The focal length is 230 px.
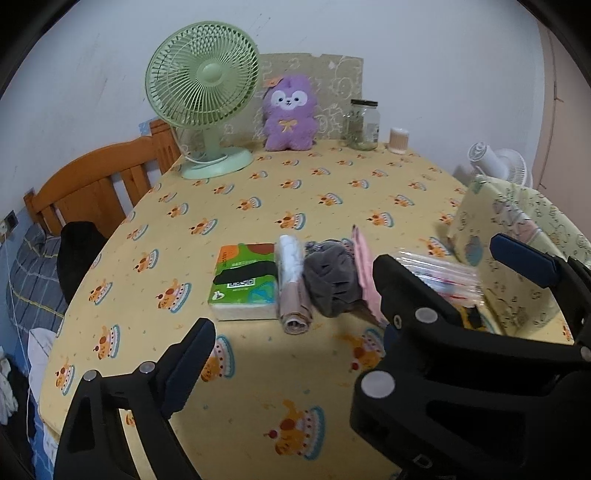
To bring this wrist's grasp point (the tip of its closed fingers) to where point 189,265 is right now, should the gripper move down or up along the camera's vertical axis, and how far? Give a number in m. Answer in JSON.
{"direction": "up", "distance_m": 0.027}

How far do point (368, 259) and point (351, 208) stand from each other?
14.8 centimetres

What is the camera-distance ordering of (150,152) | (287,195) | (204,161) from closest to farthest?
(287,195), (204,161), (150,152)

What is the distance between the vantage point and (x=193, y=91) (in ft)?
0.881

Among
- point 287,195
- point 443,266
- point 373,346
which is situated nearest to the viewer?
point 373,346

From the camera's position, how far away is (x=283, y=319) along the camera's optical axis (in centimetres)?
16.1

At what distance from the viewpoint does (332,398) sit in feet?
0.428

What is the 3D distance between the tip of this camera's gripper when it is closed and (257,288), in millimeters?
55

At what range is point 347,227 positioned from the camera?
27.3cm

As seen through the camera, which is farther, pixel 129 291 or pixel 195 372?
pixel 129 291

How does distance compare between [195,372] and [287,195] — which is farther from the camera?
[287,195]

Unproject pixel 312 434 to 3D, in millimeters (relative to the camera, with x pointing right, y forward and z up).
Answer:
(9, 112, -111)

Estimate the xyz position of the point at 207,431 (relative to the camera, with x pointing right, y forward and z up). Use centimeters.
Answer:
(-6.0, 11.0, -11.5)

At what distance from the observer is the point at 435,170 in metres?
0.460

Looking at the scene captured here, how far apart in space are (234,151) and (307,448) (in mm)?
557

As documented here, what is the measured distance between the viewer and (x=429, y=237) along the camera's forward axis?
0.841 ft

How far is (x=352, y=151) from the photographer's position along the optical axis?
1.718 ft

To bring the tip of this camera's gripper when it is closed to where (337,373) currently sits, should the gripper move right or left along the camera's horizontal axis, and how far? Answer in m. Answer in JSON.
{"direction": "right", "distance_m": 0.028}

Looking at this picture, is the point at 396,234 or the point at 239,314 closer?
the point at 239,314

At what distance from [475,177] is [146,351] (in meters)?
0.361

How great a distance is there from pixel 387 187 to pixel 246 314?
0.323 meters

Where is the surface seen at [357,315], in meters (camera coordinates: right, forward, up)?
(0.049, 0.180, -0.047)

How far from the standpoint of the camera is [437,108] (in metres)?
0.546

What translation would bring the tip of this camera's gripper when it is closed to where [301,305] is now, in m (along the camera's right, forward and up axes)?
(0.003, 0.030, 0.001)

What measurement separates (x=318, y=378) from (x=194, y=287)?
14.4 centimetres

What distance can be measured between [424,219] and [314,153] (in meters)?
0.329

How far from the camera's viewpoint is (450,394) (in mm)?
38
